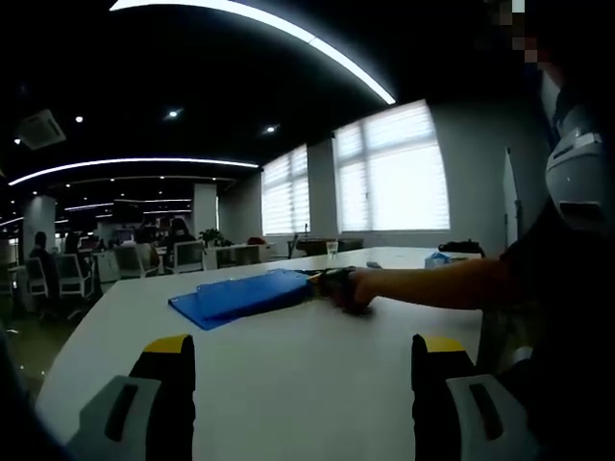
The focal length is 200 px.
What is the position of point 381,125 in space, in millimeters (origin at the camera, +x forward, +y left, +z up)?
(2542, -1122, 1779)

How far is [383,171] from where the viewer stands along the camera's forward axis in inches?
104.96

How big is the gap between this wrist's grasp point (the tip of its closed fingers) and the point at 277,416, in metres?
0.14

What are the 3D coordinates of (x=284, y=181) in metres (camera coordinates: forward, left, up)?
(4.835, 0.538, 1.507)

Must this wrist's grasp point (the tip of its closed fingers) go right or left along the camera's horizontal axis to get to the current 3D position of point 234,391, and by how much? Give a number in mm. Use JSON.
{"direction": "left", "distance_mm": 88}

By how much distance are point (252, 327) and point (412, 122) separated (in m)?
2.96

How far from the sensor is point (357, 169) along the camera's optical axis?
3.04 m

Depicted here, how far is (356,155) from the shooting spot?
3.02 m

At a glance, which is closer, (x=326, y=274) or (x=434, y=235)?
(x=326, y=274)

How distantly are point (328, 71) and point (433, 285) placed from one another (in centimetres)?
302.6

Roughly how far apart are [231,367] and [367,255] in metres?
1.29

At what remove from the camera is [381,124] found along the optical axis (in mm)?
2524

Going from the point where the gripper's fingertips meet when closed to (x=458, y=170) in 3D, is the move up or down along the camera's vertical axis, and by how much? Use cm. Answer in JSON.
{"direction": "up", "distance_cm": 90.8}

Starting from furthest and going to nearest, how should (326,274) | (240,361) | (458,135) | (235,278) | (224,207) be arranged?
(224,207) → (458,135) → (235,278) → (326,274) → (240,361)

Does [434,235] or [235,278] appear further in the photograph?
[434,235]

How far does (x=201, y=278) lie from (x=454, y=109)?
3.08m

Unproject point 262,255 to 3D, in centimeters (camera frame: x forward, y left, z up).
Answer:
(388.4, 85.3, -24.9)

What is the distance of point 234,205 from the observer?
730.1 cm

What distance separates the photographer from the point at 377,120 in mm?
2578

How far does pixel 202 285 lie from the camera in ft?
1.95

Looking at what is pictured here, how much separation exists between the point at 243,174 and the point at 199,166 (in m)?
1.68

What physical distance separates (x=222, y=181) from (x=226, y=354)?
24.769 ft

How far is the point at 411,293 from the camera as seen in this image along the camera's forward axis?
0.33m

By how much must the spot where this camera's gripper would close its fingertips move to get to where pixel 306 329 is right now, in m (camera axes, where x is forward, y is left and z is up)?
(0.255, -0.001, -0.122)

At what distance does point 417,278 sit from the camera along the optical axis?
33.0 cm

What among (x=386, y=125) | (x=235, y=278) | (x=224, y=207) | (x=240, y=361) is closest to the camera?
(x=240, y=361)
